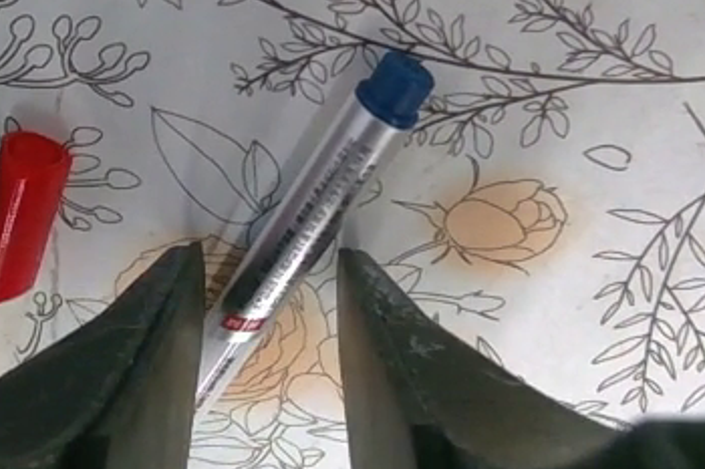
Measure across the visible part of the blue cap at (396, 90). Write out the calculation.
Physical size: about 1.0 cm
Edges: (378, 118), (416, 61)
Size in pixels = sqrt((416 - 378)^2 + (118 - 61)^2) = 69 px
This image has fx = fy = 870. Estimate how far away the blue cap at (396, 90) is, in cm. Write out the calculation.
Depth = focal length * physical size / size in pixels = 870 * 1.0 / 69 = 12.6 cm
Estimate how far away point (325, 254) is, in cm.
15.1
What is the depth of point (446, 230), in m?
0.145
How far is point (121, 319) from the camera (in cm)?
10.7
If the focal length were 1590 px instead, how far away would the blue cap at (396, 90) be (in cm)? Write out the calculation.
Depth = focal length * physical size / size in pixels = 1590 * 1.0 / 69 = 23.0 cm
